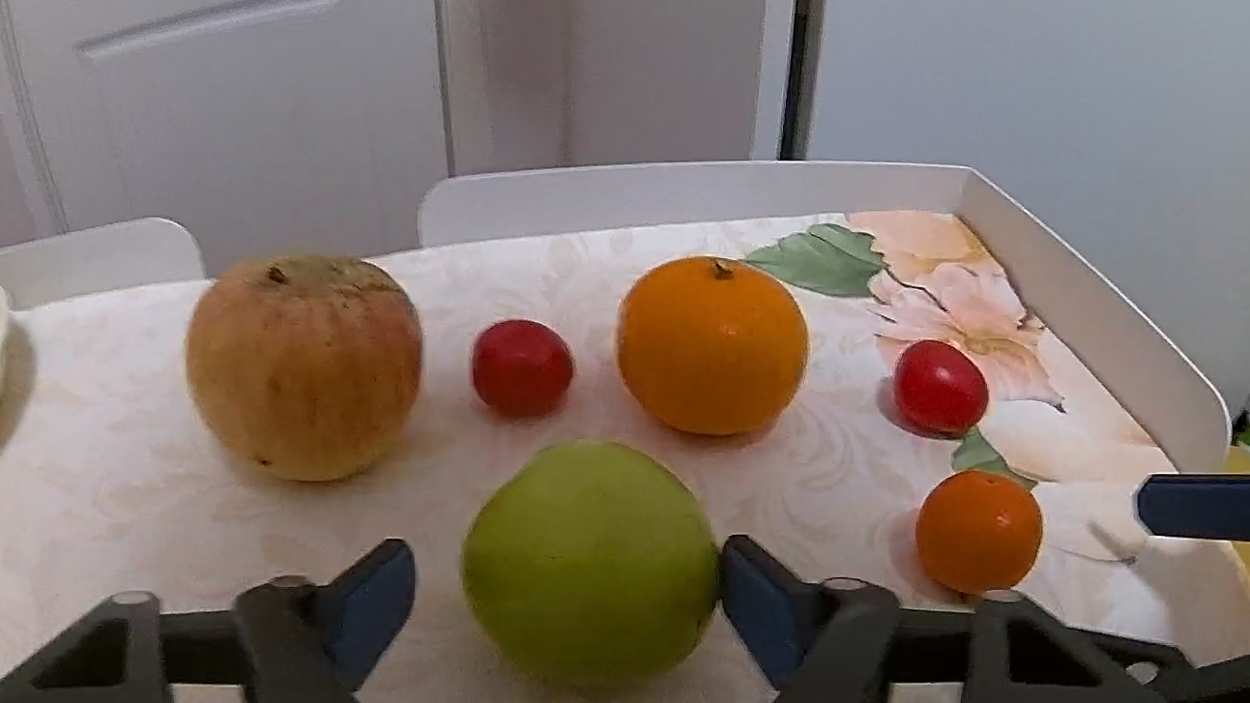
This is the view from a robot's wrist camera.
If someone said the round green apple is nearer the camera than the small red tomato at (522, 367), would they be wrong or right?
Right
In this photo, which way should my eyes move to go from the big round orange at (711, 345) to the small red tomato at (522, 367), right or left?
Left
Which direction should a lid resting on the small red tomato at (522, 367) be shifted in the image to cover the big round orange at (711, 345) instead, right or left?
Right
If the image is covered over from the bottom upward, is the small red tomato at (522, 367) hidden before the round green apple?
No
